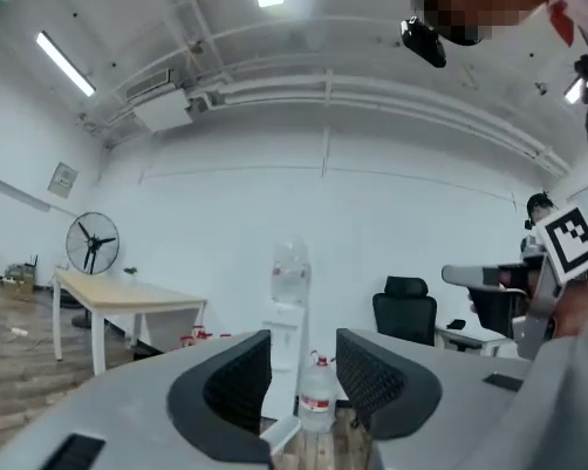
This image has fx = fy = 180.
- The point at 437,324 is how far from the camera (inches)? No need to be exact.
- The camera is 45 in from the point at 437,324.
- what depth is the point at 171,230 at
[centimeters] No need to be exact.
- Around 171 cm.
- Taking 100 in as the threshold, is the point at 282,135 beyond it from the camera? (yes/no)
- no
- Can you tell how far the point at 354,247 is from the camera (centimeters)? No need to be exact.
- 142 cm, roughly.
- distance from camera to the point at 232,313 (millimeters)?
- Around 1378 mm.
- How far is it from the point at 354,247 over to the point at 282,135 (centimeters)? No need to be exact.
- ~147 cm
